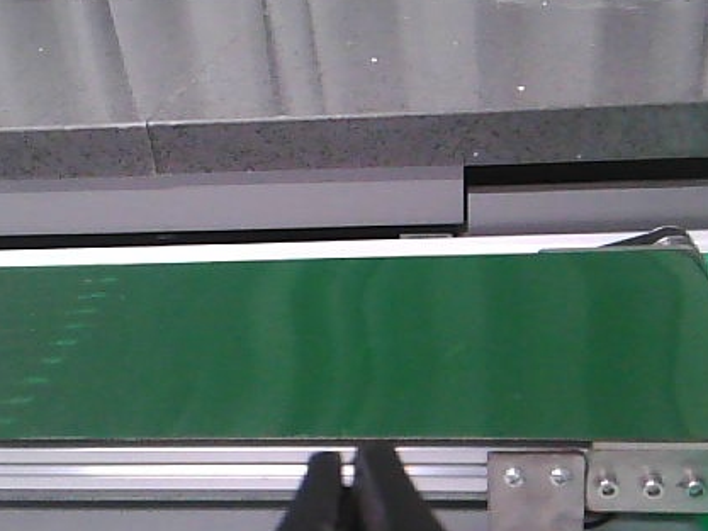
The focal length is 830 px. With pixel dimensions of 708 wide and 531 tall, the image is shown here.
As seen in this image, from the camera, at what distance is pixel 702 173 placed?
598mm

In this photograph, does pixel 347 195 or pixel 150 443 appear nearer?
pixel 150 443

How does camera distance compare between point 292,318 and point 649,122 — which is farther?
point 649,122

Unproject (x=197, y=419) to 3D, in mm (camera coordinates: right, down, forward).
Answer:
(-59, 59, 317)

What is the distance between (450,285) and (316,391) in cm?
10.2

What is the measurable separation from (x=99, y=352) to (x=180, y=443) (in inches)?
3.19

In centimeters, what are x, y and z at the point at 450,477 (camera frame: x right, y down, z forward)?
(3.5, 7.6, 30.0)

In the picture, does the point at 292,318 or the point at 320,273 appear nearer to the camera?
the point at 292,318

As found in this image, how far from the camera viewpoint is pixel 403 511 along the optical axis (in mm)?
92

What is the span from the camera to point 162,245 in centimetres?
63.9

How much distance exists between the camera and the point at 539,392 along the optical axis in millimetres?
318

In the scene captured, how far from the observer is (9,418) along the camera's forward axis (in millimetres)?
325

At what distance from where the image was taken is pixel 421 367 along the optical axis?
339 millimetres

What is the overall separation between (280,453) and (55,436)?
8.6cm

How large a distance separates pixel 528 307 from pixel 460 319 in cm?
3.2

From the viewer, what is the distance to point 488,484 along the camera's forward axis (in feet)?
0.979

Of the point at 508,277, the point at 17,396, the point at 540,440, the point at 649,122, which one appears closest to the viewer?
the point at 540,440

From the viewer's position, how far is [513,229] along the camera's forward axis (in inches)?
24.36

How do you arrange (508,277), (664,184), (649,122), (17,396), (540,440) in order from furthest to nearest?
1. (664,184)
2. (649,122)
3. (508,277)
4. (17,396)
5. (540,440)

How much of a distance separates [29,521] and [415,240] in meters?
0.334

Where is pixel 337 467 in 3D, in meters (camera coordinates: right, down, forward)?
(-0.002, 0.025, 0.105)

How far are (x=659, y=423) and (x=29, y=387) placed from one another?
245 millimetres

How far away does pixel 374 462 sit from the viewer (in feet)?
0.353
